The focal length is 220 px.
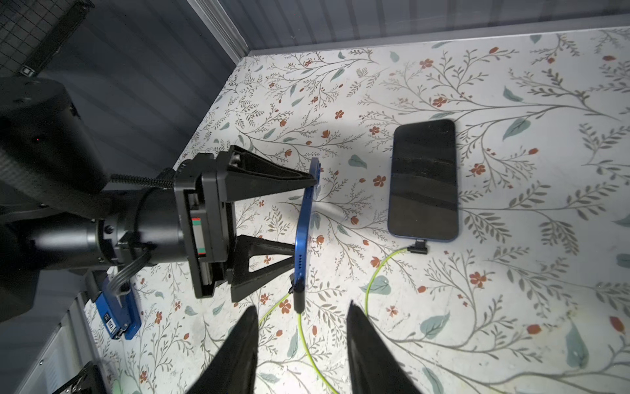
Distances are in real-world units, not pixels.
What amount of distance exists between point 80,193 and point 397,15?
1.602 feet

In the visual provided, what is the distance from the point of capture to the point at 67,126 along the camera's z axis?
4.79 inches

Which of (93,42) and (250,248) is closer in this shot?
(250,248)

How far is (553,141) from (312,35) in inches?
18.56

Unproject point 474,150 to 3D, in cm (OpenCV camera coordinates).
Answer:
(20.2, -4.8, 26.3)

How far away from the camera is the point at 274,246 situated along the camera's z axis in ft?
0.74

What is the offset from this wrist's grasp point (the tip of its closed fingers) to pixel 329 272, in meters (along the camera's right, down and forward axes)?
(0.030, 0.043, 0.187)

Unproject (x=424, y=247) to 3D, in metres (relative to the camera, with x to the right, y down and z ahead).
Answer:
(0.132, 0.055, 0.243)

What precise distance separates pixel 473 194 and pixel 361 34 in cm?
37.3

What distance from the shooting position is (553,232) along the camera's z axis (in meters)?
0.20

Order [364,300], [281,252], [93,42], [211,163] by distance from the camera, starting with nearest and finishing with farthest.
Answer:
1. [211,163]
2. [281,252]
3. [364,300]
4. [93,42]

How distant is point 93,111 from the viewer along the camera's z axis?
18.59 inches

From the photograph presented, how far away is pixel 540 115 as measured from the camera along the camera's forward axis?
0.24 metres

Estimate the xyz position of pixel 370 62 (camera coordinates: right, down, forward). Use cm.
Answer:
(11.7, -21.7, 39.3)

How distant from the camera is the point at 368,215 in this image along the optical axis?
28.9 cm

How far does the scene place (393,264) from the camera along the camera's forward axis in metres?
0.25

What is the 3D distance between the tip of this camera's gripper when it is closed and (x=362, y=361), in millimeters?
30

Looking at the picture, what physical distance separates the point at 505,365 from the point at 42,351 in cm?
84.2

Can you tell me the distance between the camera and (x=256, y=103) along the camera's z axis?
19.96 inches

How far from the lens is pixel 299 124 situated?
415 millimetres

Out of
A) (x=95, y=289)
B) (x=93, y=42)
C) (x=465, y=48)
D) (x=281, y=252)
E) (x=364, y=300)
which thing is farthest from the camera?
(x=93, y=42)

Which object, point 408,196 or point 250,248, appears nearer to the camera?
point 250,248

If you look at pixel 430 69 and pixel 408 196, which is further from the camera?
pixel 430 69

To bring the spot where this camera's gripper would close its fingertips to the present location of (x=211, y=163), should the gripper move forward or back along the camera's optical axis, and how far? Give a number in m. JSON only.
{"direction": "forward", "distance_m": 0.074}

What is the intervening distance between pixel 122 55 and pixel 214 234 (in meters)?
0.56

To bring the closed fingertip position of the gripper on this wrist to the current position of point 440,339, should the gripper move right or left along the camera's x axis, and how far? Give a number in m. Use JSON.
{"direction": "right", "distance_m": 0.129}

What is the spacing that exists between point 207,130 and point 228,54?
0.849 feet
